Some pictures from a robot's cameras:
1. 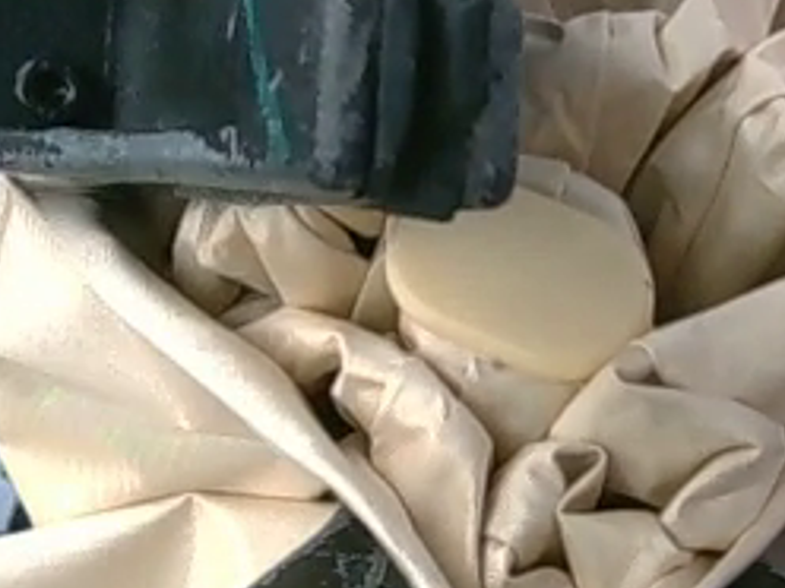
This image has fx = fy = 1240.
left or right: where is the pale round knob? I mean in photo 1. right
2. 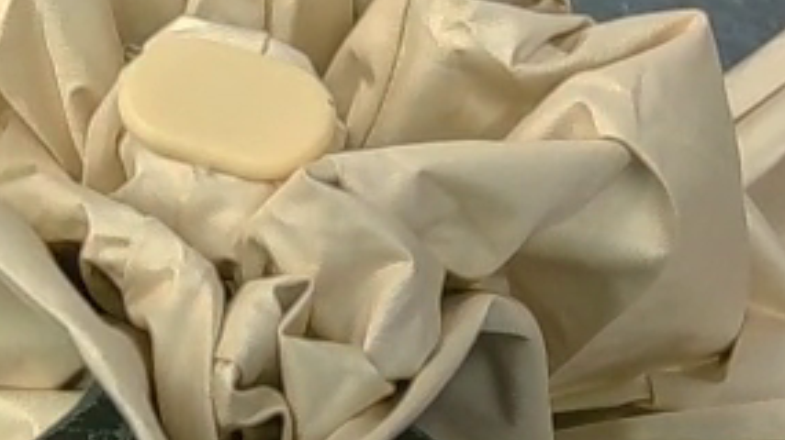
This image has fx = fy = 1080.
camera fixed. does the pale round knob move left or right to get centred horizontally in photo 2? right
